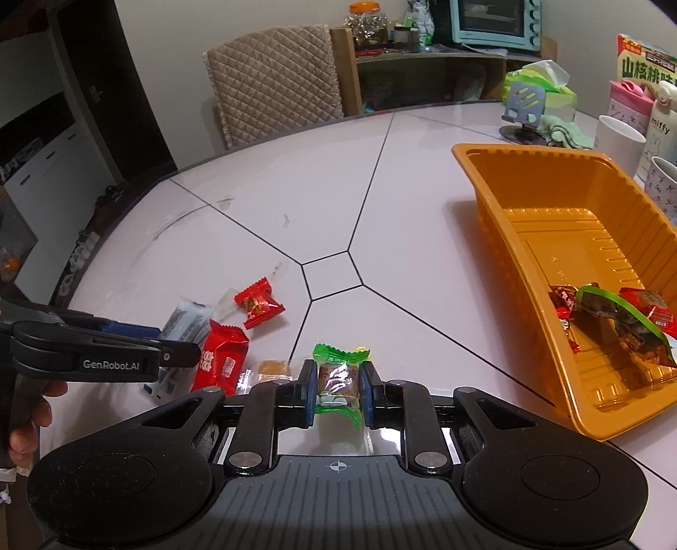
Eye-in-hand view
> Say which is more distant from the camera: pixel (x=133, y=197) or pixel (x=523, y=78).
pixel (x=133, y=197)
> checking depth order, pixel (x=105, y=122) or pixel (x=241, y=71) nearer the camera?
pixel (x=241, y=71)
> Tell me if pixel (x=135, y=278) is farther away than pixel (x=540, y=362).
Yep
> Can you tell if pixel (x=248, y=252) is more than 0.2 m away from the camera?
Yep
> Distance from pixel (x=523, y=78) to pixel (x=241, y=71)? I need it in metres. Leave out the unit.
0.856
